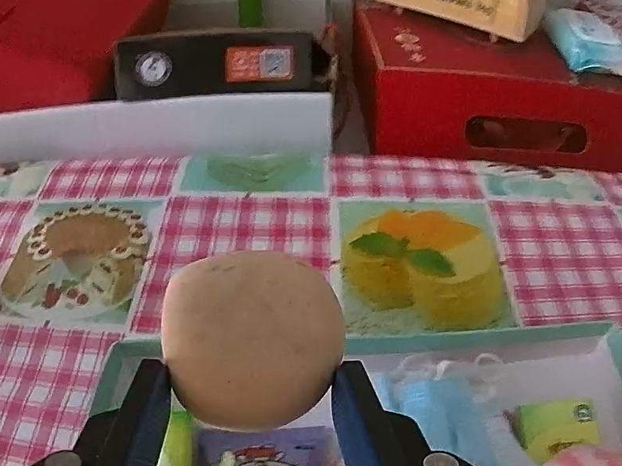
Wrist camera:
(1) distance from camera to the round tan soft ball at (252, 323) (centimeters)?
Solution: I'd estimate 11.6 cm.
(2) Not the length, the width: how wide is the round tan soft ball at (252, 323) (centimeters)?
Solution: Approximately 4.5 cm.
